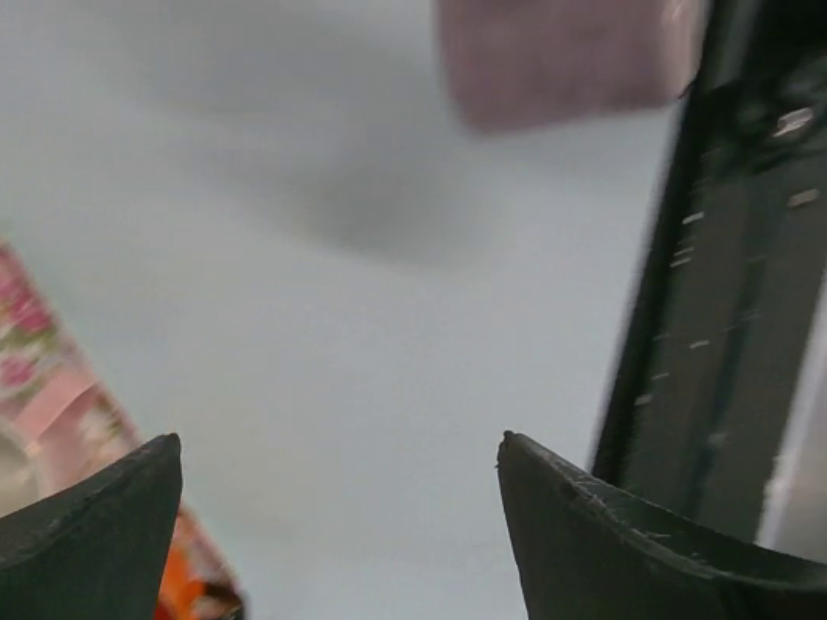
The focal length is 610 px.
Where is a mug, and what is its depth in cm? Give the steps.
Pixel: (560, 53)
Edges: (442, 67), (697, 67)
Span in the image = 697 − 442 = 255 px
Physical span ≈ 9.6 cm
Distance = focal length × physical span / span in the image = 610 × 9.6 / 255 = 23.0 cm
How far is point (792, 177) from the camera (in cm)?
43.7
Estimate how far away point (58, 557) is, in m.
0.087
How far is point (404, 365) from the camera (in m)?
0.416
